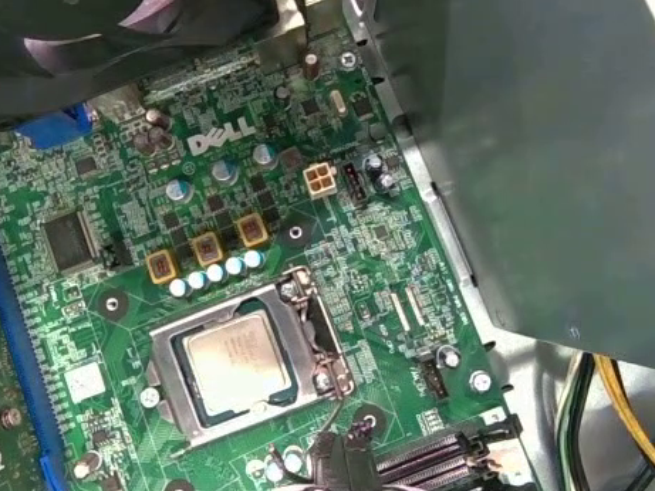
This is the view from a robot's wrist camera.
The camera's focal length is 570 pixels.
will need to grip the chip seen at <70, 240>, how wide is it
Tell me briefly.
0.6 inches or so.
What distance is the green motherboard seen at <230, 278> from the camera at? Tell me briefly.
Looks like 8.4 inches.
